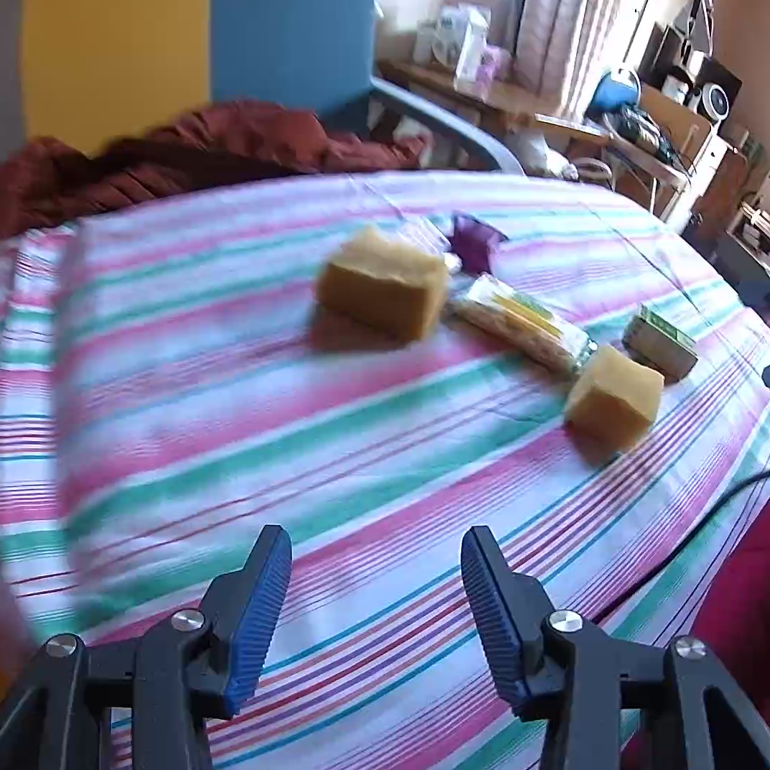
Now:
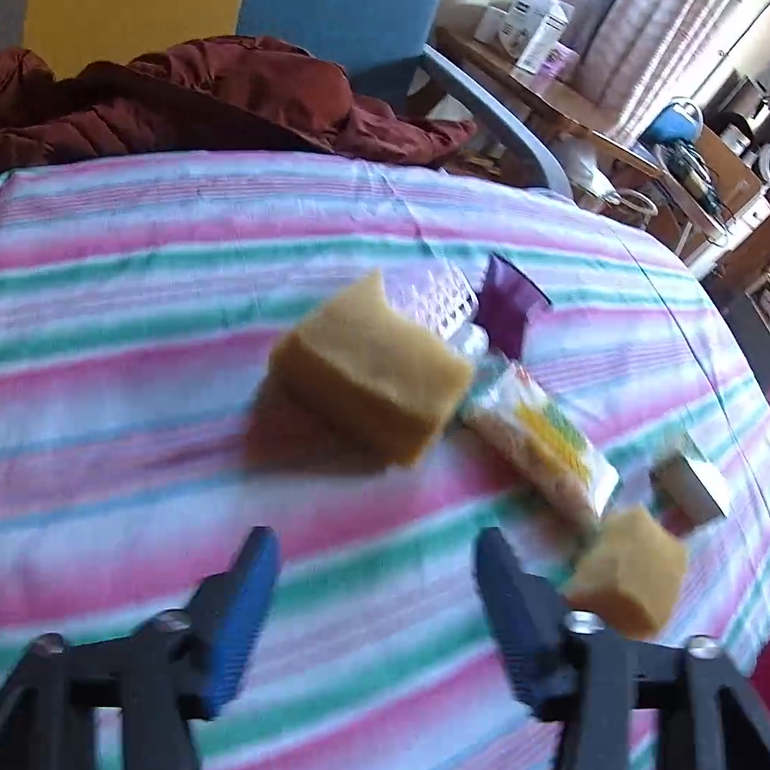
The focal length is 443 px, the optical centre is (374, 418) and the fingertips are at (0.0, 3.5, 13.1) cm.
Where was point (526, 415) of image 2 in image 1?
[500, 300]
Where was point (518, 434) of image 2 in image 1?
[497, 313]
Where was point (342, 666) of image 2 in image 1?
[402, 460]
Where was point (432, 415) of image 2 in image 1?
[425, 284]
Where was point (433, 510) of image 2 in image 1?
[448, 366]
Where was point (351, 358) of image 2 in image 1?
[365, 265]
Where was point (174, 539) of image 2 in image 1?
[272, 395]
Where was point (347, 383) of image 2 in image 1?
[367, 281]
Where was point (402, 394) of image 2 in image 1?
[404, 277]
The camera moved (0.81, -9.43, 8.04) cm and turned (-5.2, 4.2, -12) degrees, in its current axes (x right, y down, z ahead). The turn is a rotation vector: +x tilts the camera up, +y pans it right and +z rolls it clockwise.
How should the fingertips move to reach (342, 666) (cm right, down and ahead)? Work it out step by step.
In image 1: (402, 460)
Lens distortion: too large to triangulate
Depth by eye ≈ 15.4 cm
Right of the camera ≈ -1.3 cm
Down from the camera ≈ 9.7 cm
Offset = (right, down, depth) − fingertips = (-1.3, 9.7, 15.4) − (0.0, 3.5, 13.1) = (-1.3, 6.2, 2.3) cm
Between the fingers? no
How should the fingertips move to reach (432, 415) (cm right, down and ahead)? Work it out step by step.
In image 1: (425, 284)
Lens distortion: small
Without the rotation = (425, 284) rotated by (5.2, -4.2, 12) degrees = (425, 251)
Parallax in y = 251 − 415 = -164 px
Pixels from centre = 251 − 418 = -167 px
Depth = (focal length × move down − pixels from centre × move ahead) / parallax = (443 × (-9.43) − (-167) × 8.04) / (-164) = (-4177.49 − (-1342.68)) / (-164) = -2834.81 / (-164) = 17.3 cm
Right of the camera = (x − centre x) × depth / focal length = (432 − 374) × 17.3 / 443 = 2.3 cm
Down from the camera = (y − centre y) × depth / focal length = (415 − 418) × 17.3 / 443 = -0.1 cm
Offset = (right, down, depth) − fingertips = (2.3, -0.1, 17.3) − (0.0, 3.5, 13.1) = (2.3, -3.6, 4.2) cm
Between the fingers? no
